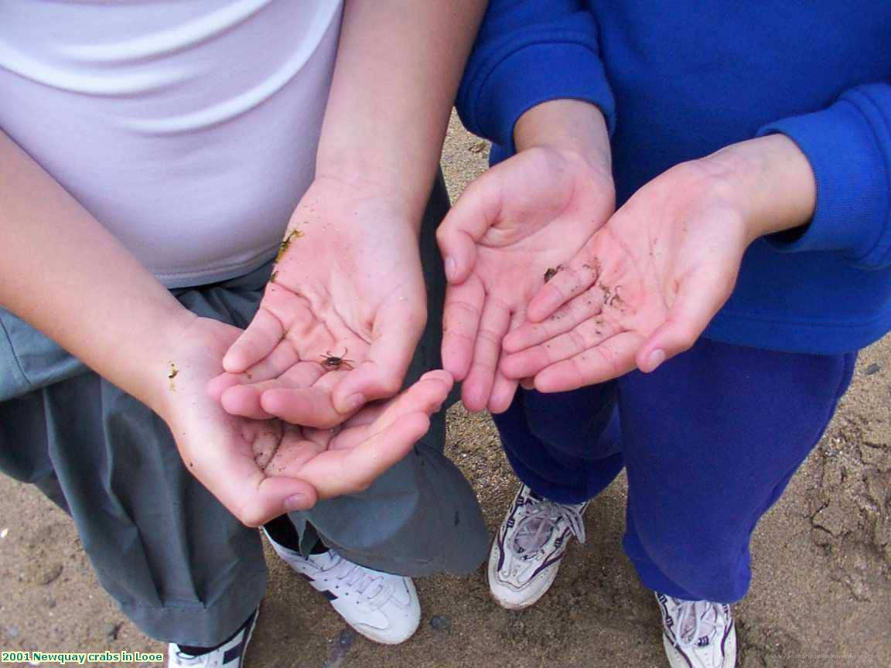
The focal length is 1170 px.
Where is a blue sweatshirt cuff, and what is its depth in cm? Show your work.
Position in the image: (538, 86)
Edges: (467, 110), (601, 65)
Span in the image = sqrt((601 - 467)^2 + (110 - 65)^2) = 141 px
Physical span: about 10.1 cm
Distance = focal length * physical span / span in the image = 1170 * 10.1 / 141 = 83.8 cm
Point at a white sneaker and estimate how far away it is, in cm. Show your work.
Position in the image: (360, 594)
Edges: (264, 532), (417, 628)
Span in the image = sqrt((417 - 264)^2 + (628 - 532)^2) = 181 px
Physical span: about 16.9 cm
Distance = focal length * physical span / span in the image = 1170 * 16.9 / 181 = 109.2 cm
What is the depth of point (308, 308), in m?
0.821
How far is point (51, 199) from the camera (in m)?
0.764
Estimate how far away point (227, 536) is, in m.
0.913
